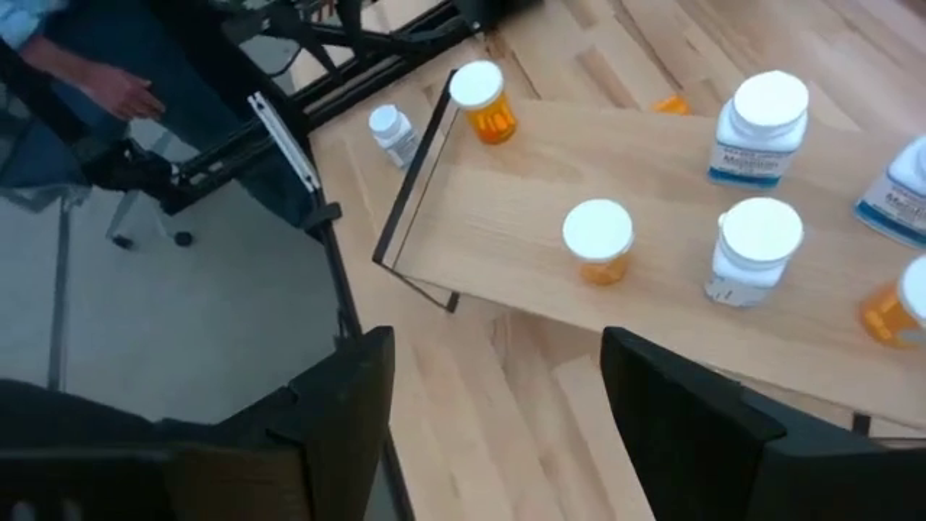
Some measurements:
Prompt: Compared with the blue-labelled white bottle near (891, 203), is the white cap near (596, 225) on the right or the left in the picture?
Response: left

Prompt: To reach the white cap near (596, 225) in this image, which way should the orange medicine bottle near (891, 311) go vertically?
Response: up

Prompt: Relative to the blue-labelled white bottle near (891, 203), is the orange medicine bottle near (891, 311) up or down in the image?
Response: down

